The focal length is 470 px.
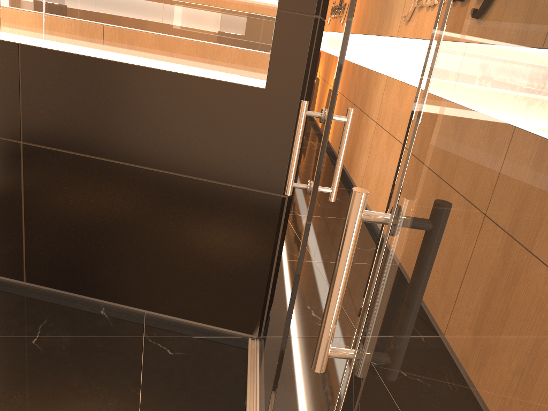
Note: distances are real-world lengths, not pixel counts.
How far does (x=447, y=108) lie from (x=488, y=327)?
0.24m

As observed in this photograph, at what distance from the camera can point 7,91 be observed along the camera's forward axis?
8.23ft

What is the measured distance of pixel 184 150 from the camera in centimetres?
246

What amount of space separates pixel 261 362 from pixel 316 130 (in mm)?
1268

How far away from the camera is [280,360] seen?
176 centimetres

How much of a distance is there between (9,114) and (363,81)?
4663 mm

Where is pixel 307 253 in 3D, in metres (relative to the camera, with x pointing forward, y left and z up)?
(4.05, -0.29, -0.41)

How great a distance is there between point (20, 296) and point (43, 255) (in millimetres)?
297

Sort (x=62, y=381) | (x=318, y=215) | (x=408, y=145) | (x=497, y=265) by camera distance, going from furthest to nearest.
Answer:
(x=318, y=215) > (x=62, y=381) > (x=408, y=145) > (x=497, y=265)

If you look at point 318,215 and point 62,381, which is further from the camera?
point 318,215

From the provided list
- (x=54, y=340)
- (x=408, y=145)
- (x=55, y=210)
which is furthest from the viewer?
(x=55, y=210)

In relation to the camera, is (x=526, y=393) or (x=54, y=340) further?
(x=54, y=340)

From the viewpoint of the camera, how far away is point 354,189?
2.23ft

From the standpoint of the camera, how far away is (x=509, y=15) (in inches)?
16.2

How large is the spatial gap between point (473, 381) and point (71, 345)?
254 centimetres

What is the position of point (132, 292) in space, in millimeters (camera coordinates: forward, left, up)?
(2800, 835, -516)

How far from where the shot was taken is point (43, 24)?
237 centimetres

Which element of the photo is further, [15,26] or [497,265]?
[15,26]

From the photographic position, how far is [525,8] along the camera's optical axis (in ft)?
1.27

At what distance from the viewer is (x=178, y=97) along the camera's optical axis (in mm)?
2376

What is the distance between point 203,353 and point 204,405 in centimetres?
38

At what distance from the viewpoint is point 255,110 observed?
2.34 m

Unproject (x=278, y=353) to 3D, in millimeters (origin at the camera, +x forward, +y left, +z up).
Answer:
(1783, -15, -556)
